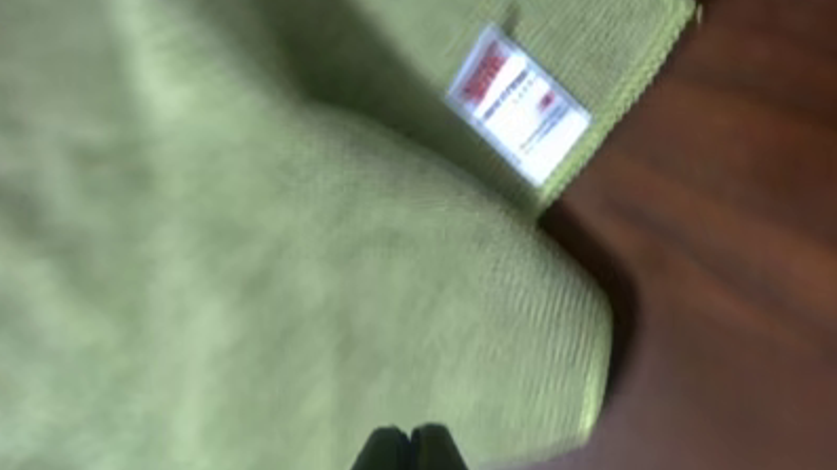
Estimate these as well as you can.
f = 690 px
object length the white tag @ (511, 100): 36 millimeters.
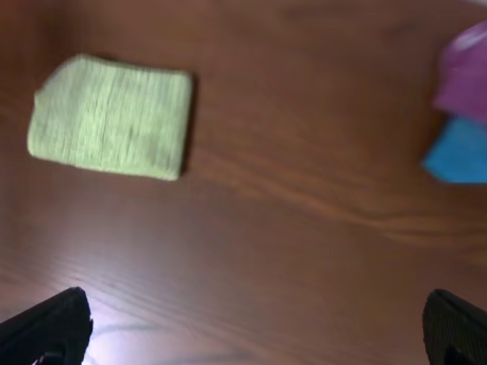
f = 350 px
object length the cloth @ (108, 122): 184 millimeters.
